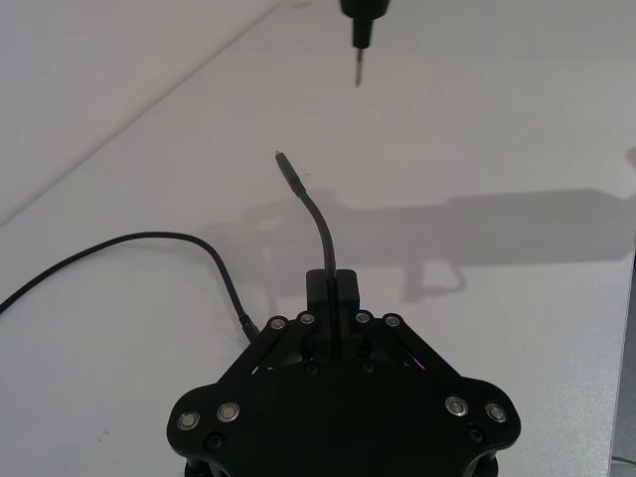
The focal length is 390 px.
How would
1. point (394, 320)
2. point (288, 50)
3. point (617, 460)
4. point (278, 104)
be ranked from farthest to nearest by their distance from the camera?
1. point (288, 50)
2. point (278, 104)
3. point (617, 460)
4. point (394, 320)

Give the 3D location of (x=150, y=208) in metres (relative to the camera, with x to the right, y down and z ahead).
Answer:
(-0.144, -0.028, 0.336)

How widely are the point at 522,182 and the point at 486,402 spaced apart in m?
0.240

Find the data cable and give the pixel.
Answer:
(321, 223)

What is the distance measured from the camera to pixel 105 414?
0.221 m

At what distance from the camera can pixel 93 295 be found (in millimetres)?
281

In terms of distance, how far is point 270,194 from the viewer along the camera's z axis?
32.6 centimetres

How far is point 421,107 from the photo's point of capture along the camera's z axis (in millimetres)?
378

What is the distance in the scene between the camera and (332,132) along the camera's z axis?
0.372 metres

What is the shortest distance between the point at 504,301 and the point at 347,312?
13.4 cm

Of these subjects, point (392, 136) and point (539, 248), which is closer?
point (539, 248)

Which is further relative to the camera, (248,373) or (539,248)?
(539,248)

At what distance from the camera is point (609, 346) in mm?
216

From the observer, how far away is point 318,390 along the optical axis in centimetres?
10.4

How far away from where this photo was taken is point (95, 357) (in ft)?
0.810

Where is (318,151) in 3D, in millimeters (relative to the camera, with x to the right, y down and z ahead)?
(1, -80, 356)

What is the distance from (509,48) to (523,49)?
15 millimetres

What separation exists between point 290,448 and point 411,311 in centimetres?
16.4
